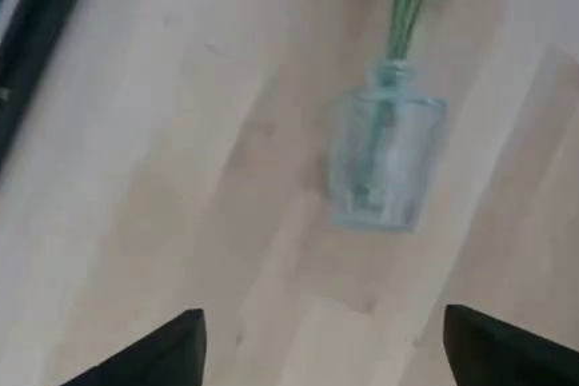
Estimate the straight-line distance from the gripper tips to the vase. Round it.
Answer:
~22 cm
